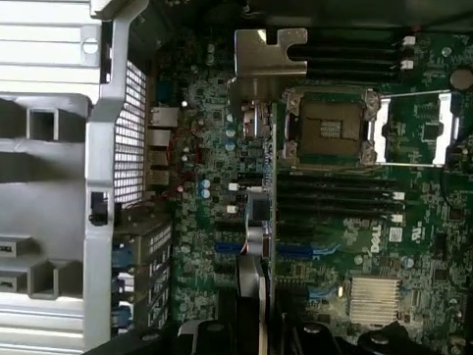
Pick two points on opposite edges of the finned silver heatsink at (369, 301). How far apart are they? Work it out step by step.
Actual span ~ 4.4 cm
Endpoints: (350, 300), (397, 303)
Span in pixels = sqrt((397 - 350)**2 + (303 - 300)**2) = 47 px
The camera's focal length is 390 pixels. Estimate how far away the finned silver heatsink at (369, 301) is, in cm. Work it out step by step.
Depth = focal length * actual span / span in pixels = 390 * 4.4 / 47 = 36.5 cm
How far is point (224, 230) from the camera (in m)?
0.366
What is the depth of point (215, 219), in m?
0.368
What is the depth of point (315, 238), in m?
0.361
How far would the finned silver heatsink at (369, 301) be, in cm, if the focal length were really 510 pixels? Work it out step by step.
Depth = focal length * actual span / span in pixels = 510 * 4.4 / 47 = 47.7 cm
